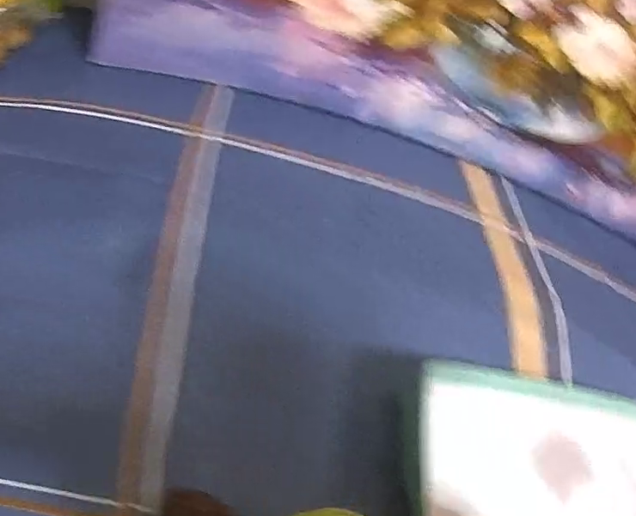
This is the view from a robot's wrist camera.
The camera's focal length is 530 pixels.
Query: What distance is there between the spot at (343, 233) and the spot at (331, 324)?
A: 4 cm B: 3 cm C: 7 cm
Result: C
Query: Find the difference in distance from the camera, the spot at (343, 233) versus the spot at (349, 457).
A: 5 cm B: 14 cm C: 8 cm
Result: C
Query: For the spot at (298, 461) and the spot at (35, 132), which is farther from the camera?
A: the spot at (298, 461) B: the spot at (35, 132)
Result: B
